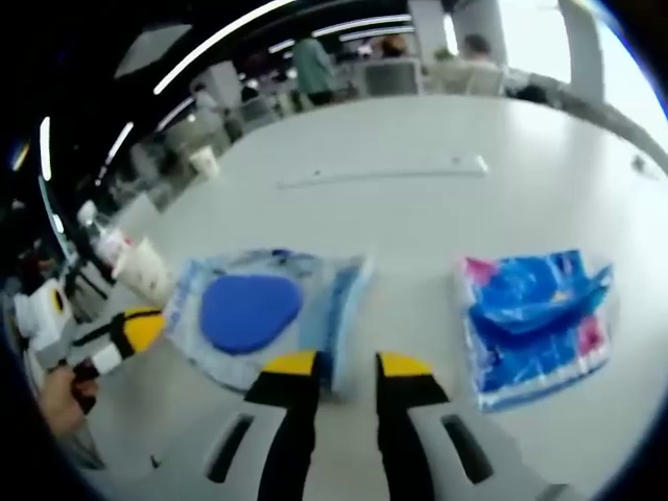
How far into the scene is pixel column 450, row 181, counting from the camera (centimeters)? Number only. 23
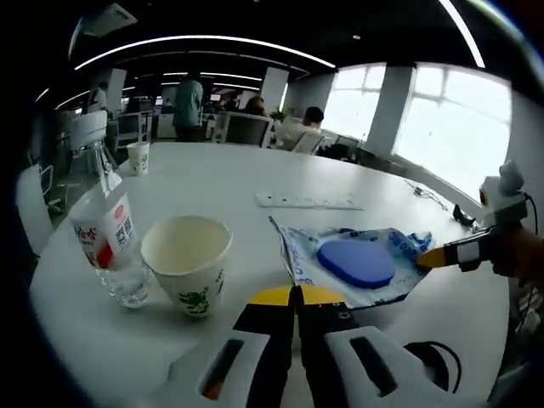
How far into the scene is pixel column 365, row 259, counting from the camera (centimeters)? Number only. 17
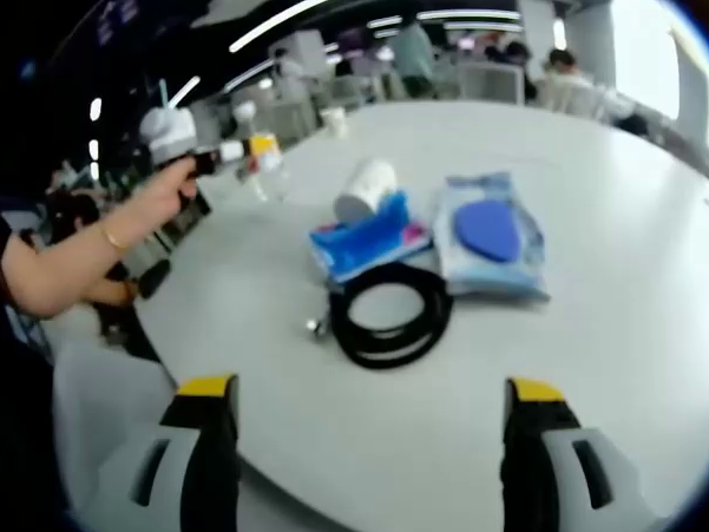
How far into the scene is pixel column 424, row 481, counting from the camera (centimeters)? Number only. 12
